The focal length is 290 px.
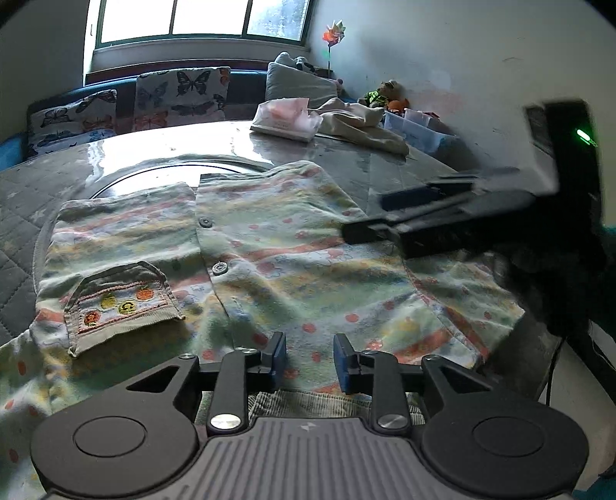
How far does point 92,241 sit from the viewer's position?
212 millimetres

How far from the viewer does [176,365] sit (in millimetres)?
86

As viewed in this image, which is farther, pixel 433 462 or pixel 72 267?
pixel 72 267

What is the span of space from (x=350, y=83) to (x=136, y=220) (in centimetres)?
249.9

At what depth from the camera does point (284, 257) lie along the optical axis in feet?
0.771

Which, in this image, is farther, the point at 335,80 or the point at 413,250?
the point at 335,80

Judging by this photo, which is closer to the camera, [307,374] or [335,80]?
[307,374]

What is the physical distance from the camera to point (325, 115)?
1.895 feet

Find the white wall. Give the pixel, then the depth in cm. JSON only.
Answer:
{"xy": [442, 50], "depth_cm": 134.1}

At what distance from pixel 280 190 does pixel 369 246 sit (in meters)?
0.133

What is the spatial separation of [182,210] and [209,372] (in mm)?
229

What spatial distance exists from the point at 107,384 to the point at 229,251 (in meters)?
0.140

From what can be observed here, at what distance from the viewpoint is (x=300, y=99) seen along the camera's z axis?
0.472 meters

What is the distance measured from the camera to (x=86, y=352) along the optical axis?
0.428 feet

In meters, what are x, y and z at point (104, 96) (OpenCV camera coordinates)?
(-1.207, -1.029, 1.121)

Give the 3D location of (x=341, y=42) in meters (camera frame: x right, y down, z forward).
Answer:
(0.283, -2.082, 1.990)

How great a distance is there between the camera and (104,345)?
0.452 feet

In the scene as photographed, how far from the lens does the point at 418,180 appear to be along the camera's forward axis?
0.472 meters
